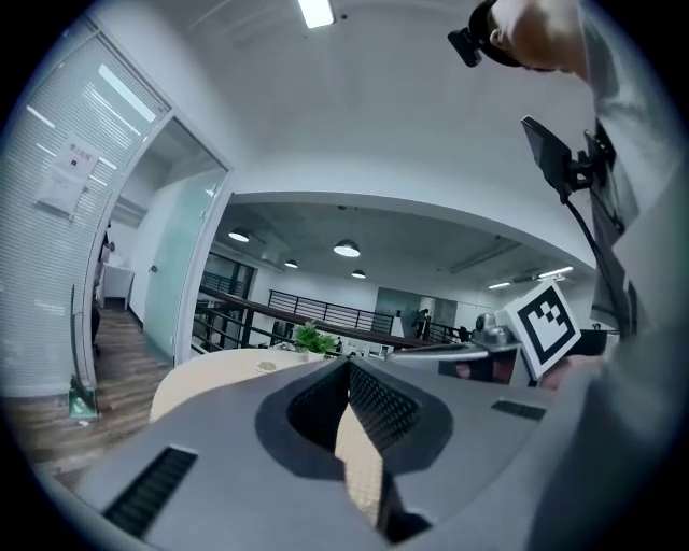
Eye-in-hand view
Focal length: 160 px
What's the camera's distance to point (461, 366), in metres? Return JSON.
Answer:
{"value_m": 0.124}
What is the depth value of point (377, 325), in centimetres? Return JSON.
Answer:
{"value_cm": 677.5}
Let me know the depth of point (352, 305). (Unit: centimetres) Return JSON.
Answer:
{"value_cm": 684.8}
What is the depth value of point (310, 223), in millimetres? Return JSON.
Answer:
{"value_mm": 4779}
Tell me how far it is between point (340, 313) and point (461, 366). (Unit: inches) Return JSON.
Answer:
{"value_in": 279.1}
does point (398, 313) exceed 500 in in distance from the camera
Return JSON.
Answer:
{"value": false}
